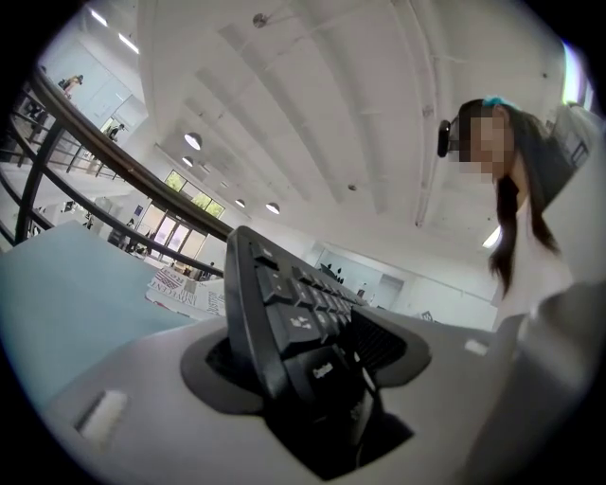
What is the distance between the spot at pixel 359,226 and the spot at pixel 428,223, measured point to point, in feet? 6.3
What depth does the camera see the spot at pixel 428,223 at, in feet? 9.6
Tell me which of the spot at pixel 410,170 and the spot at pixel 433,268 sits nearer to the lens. spot at pixel 410,170
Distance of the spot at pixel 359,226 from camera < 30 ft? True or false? True.
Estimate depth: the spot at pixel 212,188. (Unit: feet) 18.1
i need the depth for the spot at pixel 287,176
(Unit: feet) 13.9
